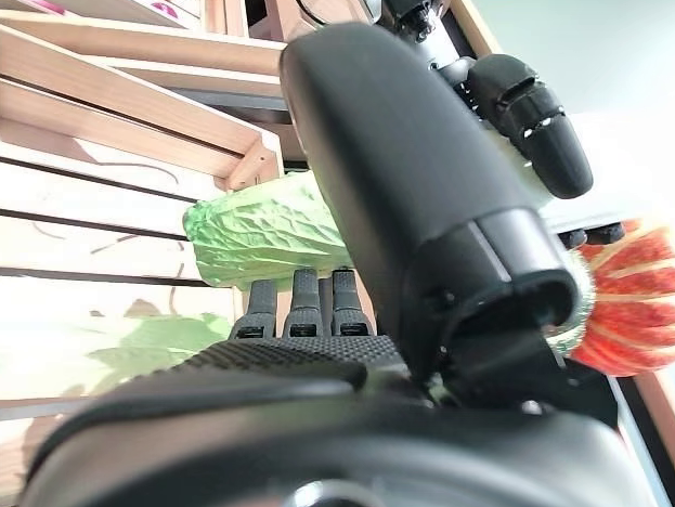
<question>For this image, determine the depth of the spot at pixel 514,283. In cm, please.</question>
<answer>5.1 centimetres</answer>
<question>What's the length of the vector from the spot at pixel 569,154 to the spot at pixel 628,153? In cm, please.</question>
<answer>5.3 centimetres</answer>
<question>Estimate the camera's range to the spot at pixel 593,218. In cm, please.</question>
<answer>19.3 centimetres</answer>
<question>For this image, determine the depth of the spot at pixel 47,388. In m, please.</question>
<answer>0.306 metres</answer>
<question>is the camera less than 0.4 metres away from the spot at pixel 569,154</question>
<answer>yes</answer>
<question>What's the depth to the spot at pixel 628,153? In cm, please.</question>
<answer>19.2 centimetres</answer>
